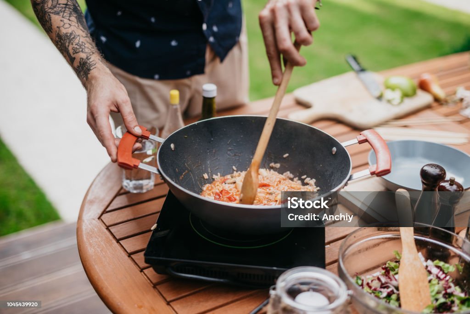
Q: Does the bottle with yellow cap near (173, 115) appear closer to the camera than the salt grinder near (428, 195) in this picture?
A: No
Q: Say the depth of the wok near (237, 153). Reply in plain English.
A: That's 115.2 cm.
Q: Find the depth of the clear glass tumbler. Reply in plain English.
A: About 118.5 cm from the camera.
Q: Of the wooden pepper mill near (445, 217) and the spot at (232, 10), which is a longer way from the camera? Reply in plain English.
A: Probably the spot at (232, 10).
Q: From the wok near (237, 153), how far is the salt grinder near (428, 195)? Reply in plain English.
A: Close to 33.1 cm.
Q: i need the depth for the spot at (214, 234)
Reply in plain English.
A: The depth is 96.7 cm.
Q: Between the wooden pepper mill near (445, 217) and the clear glass tumbler near (138, 174), what's the distance? Reply in plain English.
A: 52.4 cm or so.
Q: How far does the spot at (122, 225) lie from the point of view of this shot? Reply in plain English.
A: About 107.7 cm from the camera.
